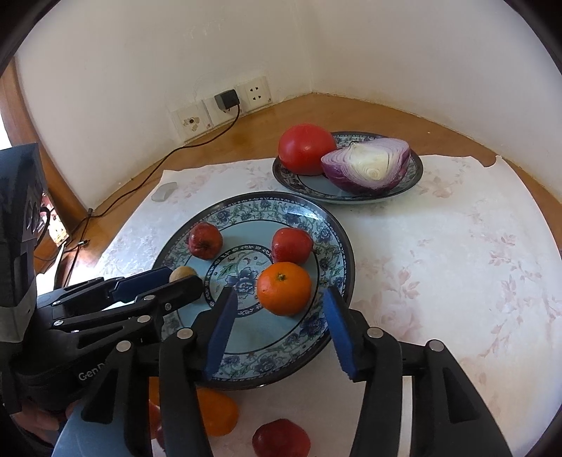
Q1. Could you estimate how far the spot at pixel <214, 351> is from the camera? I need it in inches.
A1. 2.9

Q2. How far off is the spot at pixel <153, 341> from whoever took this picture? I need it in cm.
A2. 8.0

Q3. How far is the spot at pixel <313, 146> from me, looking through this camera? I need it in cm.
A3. 20.8

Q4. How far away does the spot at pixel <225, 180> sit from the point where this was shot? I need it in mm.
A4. 291

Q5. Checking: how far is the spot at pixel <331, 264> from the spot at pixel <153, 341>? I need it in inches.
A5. 4.8

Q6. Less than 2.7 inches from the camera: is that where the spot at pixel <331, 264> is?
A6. no

